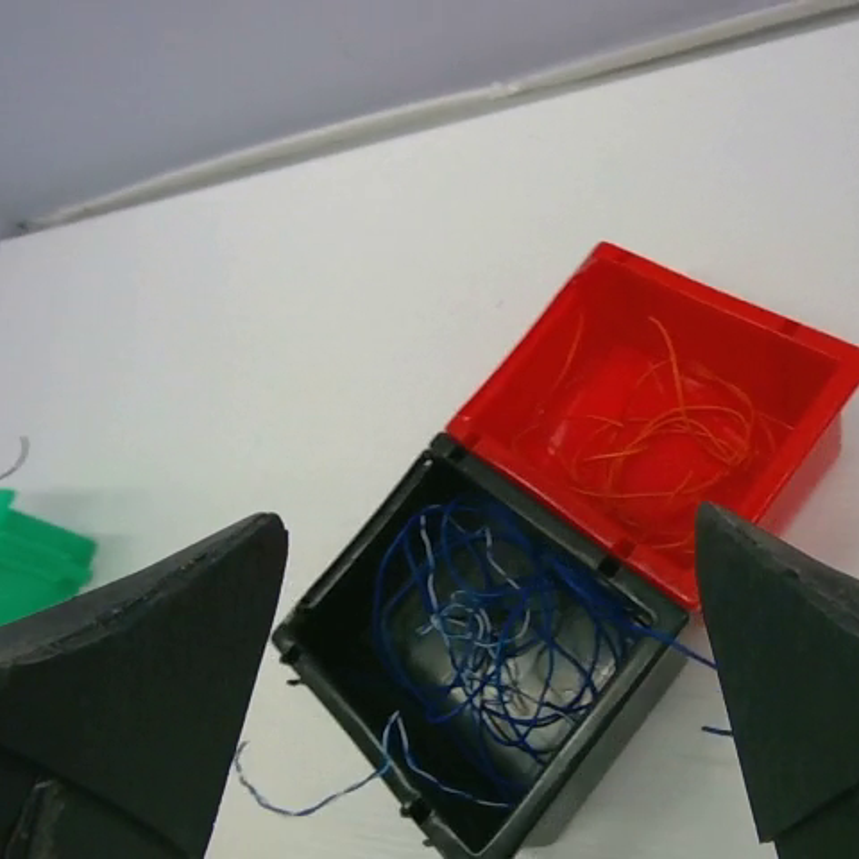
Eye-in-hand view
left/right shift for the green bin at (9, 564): 12.0 inches left
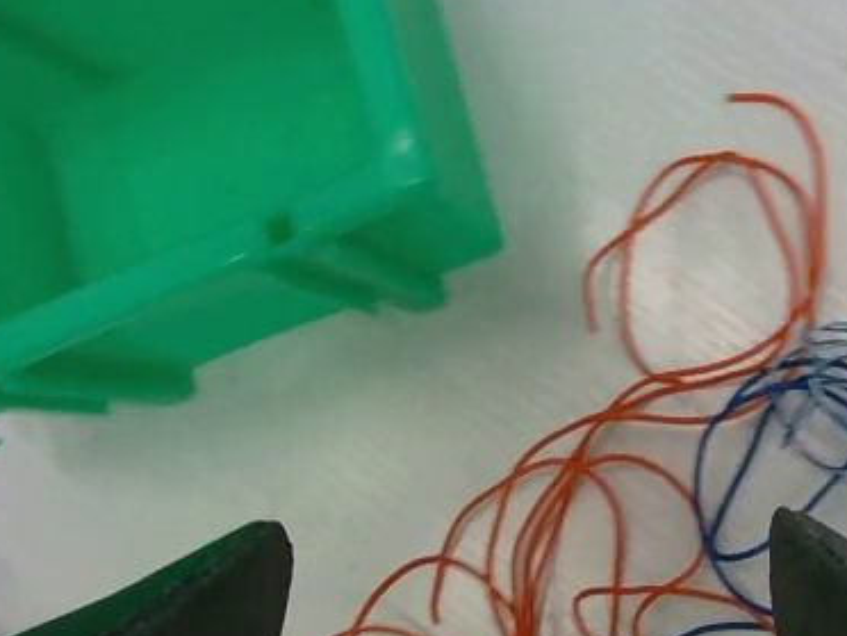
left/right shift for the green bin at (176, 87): 4.5 inches left
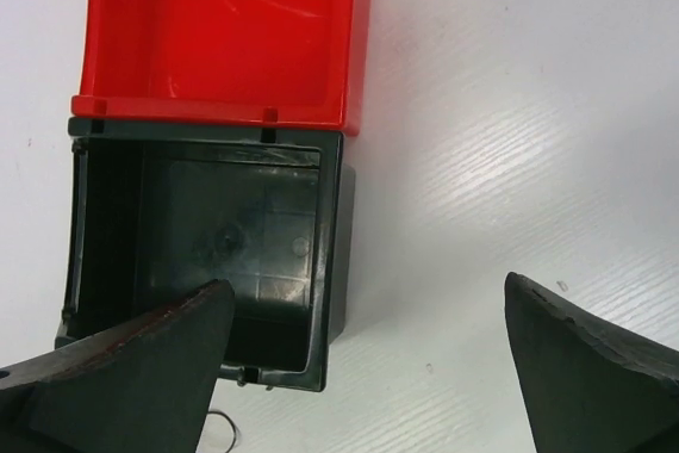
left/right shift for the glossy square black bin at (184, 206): 4.8 inches left
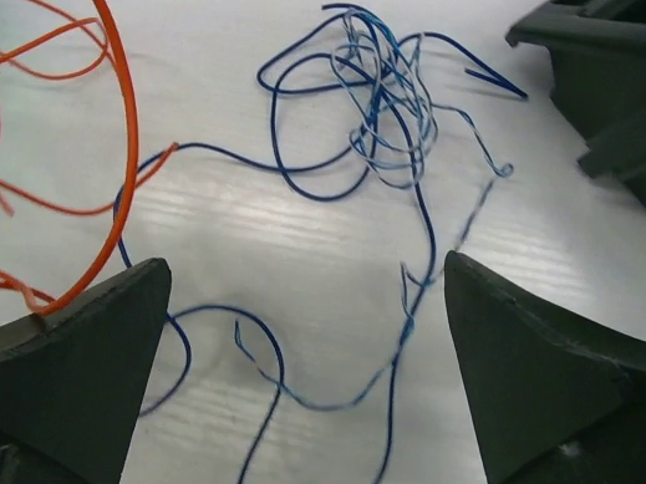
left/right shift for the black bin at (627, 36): 3.4 inches right
